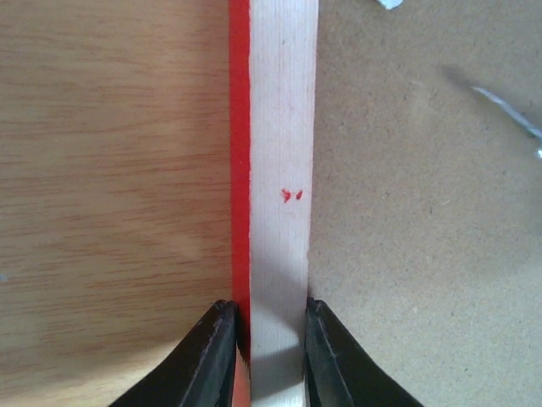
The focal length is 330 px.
Prompt: How far away does the spot at pixel column 115, row 32 sit from the point where this was shot in cm?
Response: 7.6 cm

Prompt: Depth ordering question: the spot at pixel column 234, row 291 in front of the spot at pixel column 293, row 19 relative to the camera? Write 1 for yes and 0 for no.
Response: 0

Prompt: In the actual world, the spot at pixel column 537, row 266 is how far from the spot at pixel column 53, row 261 in cm?
Response: 16.4 cm

